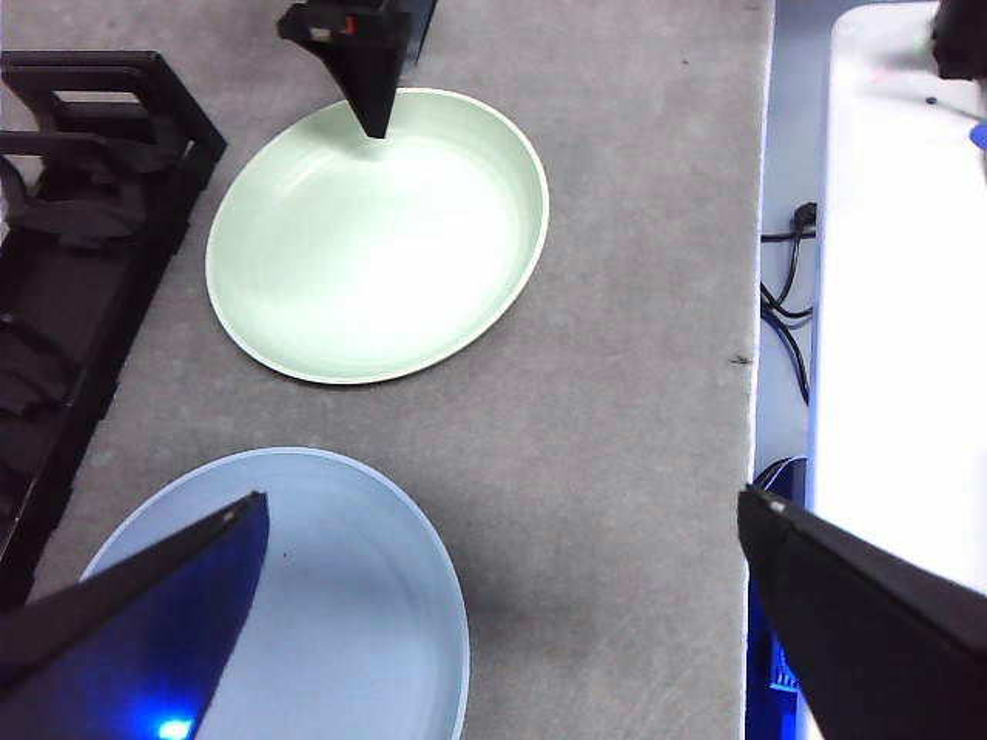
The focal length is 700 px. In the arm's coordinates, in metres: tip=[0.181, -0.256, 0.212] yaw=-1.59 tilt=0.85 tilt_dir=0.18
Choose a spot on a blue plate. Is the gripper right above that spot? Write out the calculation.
Blue plate: at (350, 651)
Where the gripper would land: (610, 637)
Error right in the image ≈ -0.119 m
Error up in the image ≈ -0.003 m
Image right, in the arm's axes = (cos(yaw), sin(yaw)) = (cos(-1.59), sin(-1.59)) = (-0.019, -1.000)
Image up, in the arm's axes = (-sin(yaw), cos(yaw)) = (1.000, -0.019)
Move = error right × image right + error up × image up = -0.119 × (-0.019, -1.000) + (-0.003) × (1.000, -0.019) = (-0.001, 0.119) m
Target = tip + move = (0.181, -0.256) + (-0.001, 0.119) = (0.180, -0.137) m
Length of the move = √((-0.001)² + 0.119²) = 0.119 m
Lined up (within 0.02 m)? 0.119 ≥ 0.02, so no
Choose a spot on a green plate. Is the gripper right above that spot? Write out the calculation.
Green plate: at (364, 255)
Where the gripper would land: (610, 637)
Error right in the image ≈ -0.127 m
Error up in the image ≈ 0.218 m
Image right, in the arm's axes = (cos(yaw), sin(yaw)) = (cos(-1.59), sin(-1.59)) = (-0.019, -1.000)
Image up, in the arm's axes = (-sin(yaw), cos(yaw)) = (1.000, -0.019)
Move = error right × image right + error up × image up = -0.127 × (-0.019, -1.000) + 0.218 × (1.000, -0.019) = (0.220, 0.123) m
Target = tip + move = (0.181, -0.256) + (0.220, 0.123) = (0.401, -0.133) m
Length of the move = √(0.220² + 0.123²) = 0.252 m
Lined up (within 0.02 m)? 0.252 ≥ 0.02, so no
